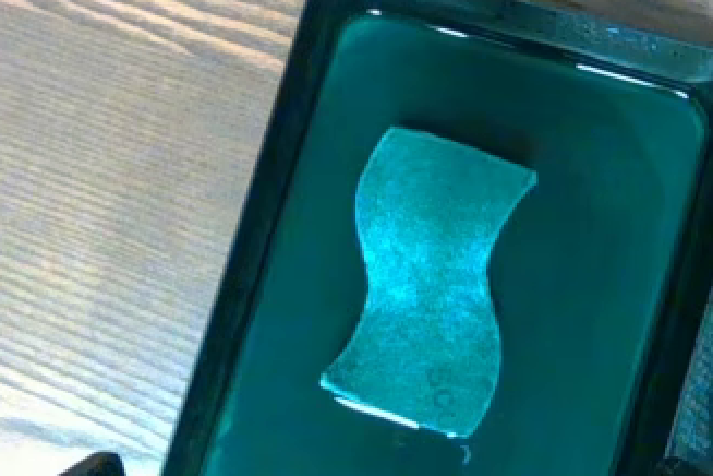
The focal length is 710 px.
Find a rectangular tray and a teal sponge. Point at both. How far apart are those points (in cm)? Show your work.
Rectangular tray: at (670, 92), depth ≈ 31.1 cm
Teal sponge: at (430, 282), depth ≈ 29.0 cm
Gap in the image plane ≈ 13.5 cm
Depth gap = 31.1 − 29.0 = 2.1 cm
Total distance = √(gap in the image plane² + depth gap²) = √(13.5² + 2.1²) = 13.7 cm
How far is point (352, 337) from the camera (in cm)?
29.3
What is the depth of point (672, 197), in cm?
31.1
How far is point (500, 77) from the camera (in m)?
0.319
